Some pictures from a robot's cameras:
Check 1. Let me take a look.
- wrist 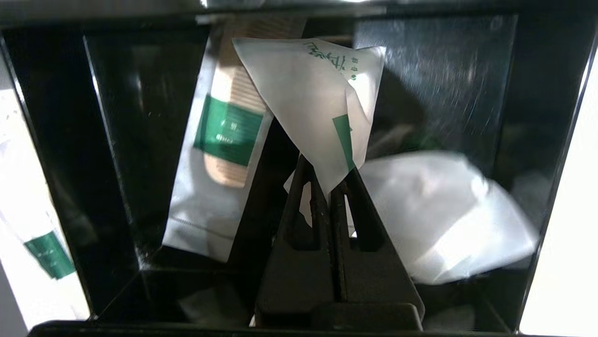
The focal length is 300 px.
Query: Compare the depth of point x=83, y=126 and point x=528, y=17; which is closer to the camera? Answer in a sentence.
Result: Point x=528, y=17 is in front.
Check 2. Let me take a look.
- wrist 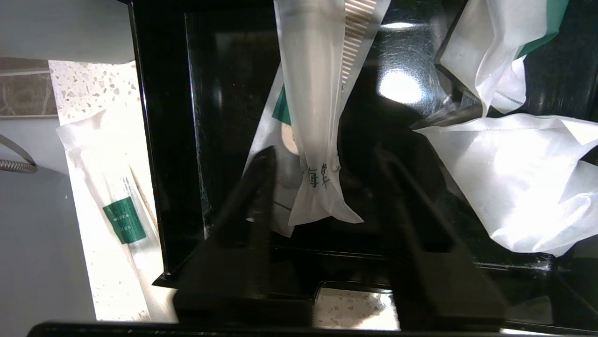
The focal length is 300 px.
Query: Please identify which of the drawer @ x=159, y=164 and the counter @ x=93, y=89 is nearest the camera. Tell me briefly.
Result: The drawer, by the look of it.
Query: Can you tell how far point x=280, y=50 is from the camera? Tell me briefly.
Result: Approximately 146mm.
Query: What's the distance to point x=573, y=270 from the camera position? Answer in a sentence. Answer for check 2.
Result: I'd say 142mm.
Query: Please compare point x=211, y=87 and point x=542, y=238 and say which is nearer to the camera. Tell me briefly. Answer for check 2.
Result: Closer: point x=542, y=238
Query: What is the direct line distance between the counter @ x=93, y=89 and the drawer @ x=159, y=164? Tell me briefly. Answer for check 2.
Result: Just about 98mm.
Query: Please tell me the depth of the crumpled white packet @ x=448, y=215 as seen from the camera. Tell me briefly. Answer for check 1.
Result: Approximately 122mm.
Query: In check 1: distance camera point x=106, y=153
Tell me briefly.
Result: 157mm, roughly.
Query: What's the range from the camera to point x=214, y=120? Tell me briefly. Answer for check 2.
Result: 171mm or so.
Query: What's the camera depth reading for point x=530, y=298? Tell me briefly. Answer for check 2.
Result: Roughly 139mm.
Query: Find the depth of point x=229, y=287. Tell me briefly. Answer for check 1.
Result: About 172mm from the camera.
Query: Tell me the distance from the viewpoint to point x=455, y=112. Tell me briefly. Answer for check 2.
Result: Around 142mm.
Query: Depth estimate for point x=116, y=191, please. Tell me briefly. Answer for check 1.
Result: 164mm from the camera.
